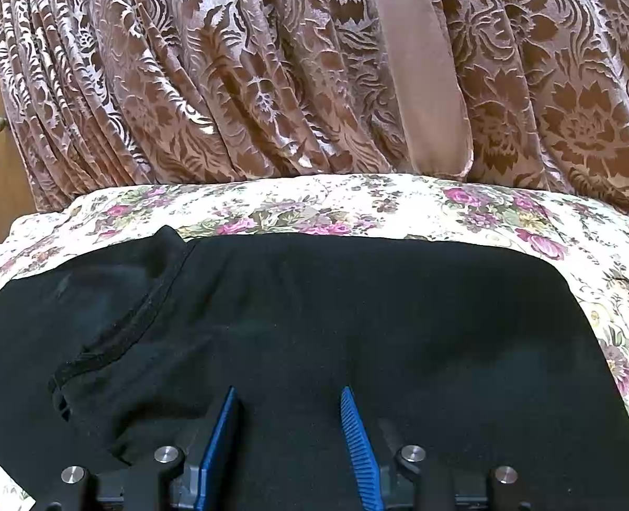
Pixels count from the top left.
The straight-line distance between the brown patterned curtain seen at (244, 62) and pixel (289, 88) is 92 millimetres.
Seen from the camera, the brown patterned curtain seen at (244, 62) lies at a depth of 473 millimetres.
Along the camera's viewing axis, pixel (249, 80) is 494 millimetres out.
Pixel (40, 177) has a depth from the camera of 654 millimetres.
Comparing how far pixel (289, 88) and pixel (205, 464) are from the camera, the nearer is pixel (205, 464).
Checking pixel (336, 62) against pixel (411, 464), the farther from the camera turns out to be pixel (336, 62).
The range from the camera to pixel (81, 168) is 633 millimetres.
